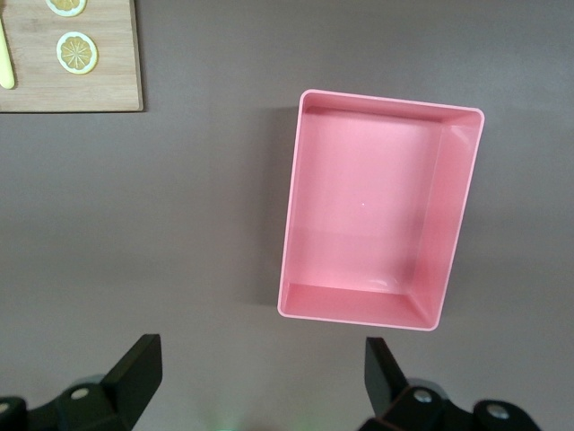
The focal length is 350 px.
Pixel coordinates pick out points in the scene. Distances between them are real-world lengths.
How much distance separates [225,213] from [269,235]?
0.271ft

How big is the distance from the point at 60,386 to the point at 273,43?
2.408 feet

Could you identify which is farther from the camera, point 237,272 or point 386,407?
point 237,272

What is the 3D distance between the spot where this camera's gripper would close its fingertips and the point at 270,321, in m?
0.48

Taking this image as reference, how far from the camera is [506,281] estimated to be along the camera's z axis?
1.968 ft

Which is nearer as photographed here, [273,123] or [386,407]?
[386,407]

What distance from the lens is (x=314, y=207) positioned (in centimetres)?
57.5

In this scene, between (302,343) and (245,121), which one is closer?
(245,121)

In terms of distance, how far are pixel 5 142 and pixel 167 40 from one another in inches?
12.36

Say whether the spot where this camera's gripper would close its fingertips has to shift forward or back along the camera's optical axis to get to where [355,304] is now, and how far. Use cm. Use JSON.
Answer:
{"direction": "forward", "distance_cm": 39.4}

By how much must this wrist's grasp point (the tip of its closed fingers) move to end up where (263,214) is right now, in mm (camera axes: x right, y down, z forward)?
(-33, -64, 417)

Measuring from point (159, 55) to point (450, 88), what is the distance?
0.45m

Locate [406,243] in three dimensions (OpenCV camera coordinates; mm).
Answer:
(199, 45, 586)

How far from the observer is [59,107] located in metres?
0.54

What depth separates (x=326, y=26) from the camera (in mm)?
516

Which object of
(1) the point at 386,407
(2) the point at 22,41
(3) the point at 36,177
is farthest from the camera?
(3) the point at 36,177

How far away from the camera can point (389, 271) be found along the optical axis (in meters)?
0.60

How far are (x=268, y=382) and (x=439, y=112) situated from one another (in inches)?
21.65

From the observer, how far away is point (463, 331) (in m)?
0.62

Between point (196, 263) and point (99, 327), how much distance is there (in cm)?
22.7

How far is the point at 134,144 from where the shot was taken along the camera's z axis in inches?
21.96

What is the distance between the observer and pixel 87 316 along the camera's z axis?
0.63 m

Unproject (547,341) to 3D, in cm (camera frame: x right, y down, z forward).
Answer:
(46.8, 22.6, 62.3)

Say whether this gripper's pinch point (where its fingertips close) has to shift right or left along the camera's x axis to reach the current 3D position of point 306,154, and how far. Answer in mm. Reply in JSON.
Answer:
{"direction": "right", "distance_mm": 38}

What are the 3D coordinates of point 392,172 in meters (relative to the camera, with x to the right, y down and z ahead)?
(0.167, -0.071, 0.560)

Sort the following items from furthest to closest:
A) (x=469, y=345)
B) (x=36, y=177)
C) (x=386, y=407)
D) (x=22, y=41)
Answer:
(x=469, y=345) > (x=36, y=177) > (x=22, y=41) > (x=386, y=407)

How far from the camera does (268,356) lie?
0.64 metres
